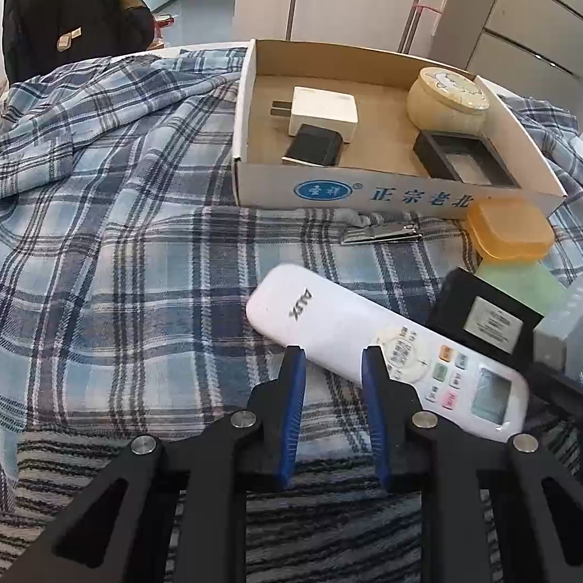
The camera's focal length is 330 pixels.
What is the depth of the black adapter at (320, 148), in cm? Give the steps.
True span ≈ 3.0 cm
Edges: (291, 142), (340, 153)
Span in pixels = √((340 − 291)² + (153 − 142)²) = 50 px
Distance from the camera = focal length × true span / span in pixels = 330 × 3.0 / 50 = 19.8 cm
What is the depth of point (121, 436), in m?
0.107
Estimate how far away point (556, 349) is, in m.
0.128
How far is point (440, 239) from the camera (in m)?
0.203
